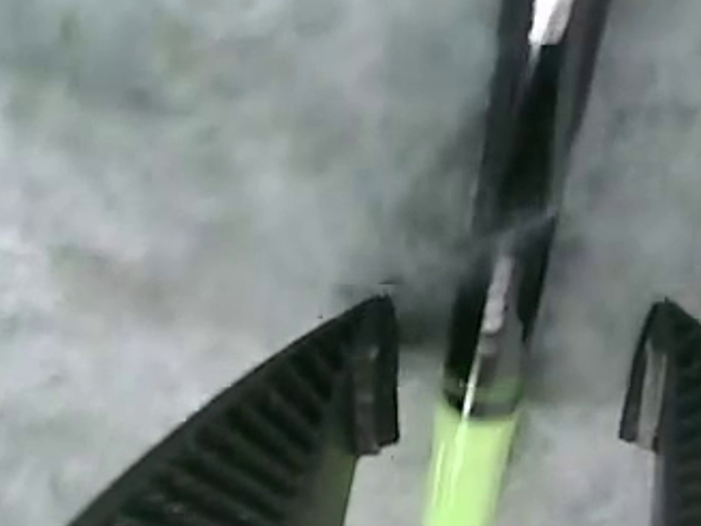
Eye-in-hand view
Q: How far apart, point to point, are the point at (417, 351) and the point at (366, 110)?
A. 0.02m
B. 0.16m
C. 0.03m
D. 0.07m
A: C
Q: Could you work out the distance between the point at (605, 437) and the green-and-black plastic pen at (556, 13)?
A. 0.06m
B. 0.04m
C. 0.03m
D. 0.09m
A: A
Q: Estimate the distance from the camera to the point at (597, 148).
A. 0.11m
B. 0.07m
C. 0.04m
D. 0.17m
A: A
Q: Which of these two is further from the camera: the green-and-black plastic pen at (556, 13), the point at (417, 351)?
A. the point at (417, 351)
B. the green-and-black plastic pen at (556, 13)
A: A
